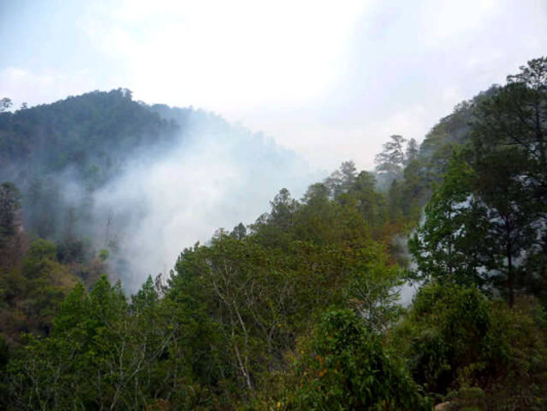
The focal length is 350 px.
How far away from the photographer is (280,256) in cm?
1513

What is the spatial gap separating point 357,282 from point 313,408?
8717mm

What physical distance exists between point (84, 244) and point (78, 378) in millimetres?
55574

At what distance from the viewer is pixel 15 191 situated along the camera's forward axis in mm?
55062

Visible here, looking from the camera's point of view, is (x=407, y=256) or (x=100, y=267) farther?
(x=100, y=267)

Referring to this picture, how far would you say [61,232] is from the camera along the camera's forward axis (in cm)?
7225

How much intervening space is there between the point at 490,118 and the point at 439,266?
6.02 metres

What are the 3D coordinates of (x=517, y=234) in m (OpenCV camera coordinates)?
(7.99, 0.93, 11.34)

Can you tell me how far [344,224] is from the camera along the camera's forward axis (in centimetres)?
2264

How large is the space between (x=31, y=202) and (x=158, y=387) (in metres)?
74.0

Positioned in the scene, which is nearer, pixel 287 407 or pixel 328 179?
pixel 287 407

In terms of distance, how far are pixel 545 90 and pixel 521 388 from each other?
351 inches

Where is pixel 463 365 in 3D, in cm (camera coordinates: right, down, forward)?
(384, 323, 703)

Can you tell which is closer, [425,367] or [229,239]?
[425,367]

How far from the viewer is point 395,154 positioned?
178ft

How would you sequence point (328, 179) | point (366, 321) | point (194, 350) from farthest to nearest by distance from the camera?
point (328, 179) > point (194, 350) > point (366, 321)

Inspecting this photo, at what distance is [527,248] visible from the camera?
11.1 metres

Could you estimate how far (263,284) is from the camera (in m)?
15.0

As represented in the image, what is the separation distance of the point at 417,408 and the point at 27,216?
8728cm

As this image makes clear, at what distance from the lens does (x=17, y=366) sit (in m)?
14.6

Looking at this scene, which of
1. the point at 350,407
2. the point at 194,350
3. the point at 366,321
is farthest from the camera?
the point at 194,350

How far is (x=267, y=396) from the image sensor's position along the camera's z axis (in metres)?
6.71

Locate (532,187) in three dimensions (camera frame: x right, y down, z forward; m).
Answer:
(7.85, -0.53, 10.54)
